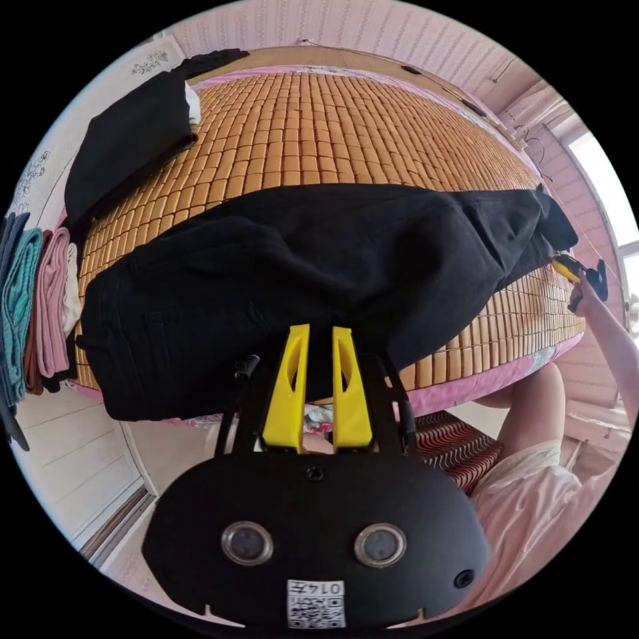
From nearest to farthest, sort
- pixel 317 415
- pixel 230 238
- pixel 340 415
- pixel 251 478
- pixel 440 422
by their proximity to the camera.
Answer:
pixel 251 478 < pixel 340 415 < pixel 230 238 < pixel 317 415 < pixel 440 422

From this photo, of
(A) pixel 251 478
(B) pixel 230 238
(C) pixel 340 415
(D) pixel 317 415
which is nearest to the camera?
(A) pixel 251 478

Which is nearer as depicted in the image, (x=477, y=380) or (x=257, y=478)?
(x=257, y=478)

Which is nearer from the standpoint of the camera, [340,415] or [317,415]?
[340,415]

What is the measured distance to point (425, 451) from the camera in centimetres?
33.2

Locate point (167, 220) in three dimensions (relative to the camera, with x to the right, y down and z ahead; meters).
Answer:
(-0.202, -0.138, 0.171)

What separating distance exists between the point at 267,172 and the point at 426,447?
0.599 m

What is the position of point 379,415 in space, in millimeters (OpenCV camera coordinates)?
(24, 36, 68)

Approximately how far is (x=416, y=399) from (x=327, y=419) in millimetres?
112

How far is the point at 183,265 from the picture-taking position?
0.150 meters

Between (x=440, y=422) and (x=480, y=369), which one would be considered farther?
(x=440, y=422)

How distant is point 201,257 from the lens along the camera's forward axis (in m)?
0.149

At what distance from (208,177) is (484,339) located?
17.87 inches

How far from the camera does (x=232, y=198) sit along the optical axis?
0.606 feet

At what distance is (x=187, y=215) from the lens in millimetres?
174

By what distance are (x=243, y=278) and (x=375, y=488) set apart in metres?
0.168

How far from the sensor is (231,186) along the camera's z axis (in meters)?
0.182

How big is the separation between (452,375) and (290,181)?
12.65 inches

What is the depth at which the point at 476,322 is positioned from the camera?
0.210 metres

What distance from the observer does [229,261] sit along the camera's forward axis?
15.1 centimetres

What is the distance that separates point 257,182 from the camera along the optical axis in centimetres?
18.5

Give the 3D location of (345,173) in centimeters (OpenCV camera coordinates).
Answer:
(3.2, -20.5, 20.2)

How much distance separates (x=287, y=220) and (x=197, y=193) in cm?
14.9
